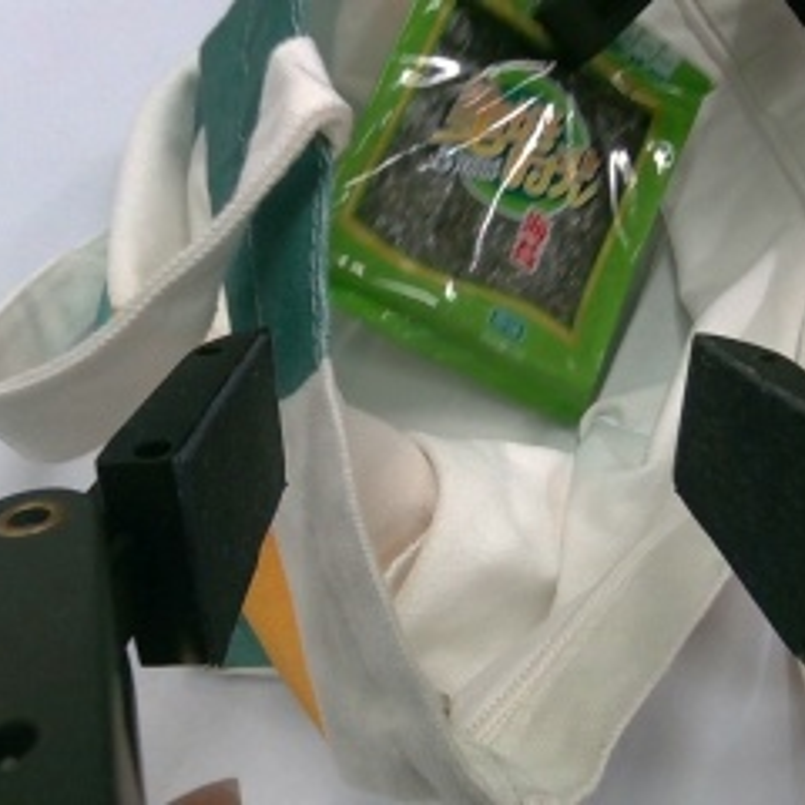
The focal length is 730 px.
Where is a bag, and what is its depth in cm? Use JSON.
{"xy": [504, 565], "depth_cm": 18.6}
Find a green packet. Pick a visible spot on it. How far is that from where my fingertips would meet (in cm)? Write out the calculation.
Where the fingertips would meet: at (464, 371), depth ≈ 10.8 cm
Green packet: at (508, 159), depth ≈ 23.9 cm
Forward = object depth - fingertip depth = 23.9 - 10.8 = 13.1 cm
Right of the fingertips ≈ 2.0 cm
Down from the fingertips ≈ -7.5 cm
Straight-line distance = sqrt(forward^2 + right^2 + down^2) = sqrt(13.1^2 + 2.0^2 + (-7.5)^2) = 15.2 cm
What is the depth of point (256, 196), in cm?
11.8
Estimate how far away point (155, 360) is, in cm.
13.1
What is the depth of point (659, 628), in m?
0.13
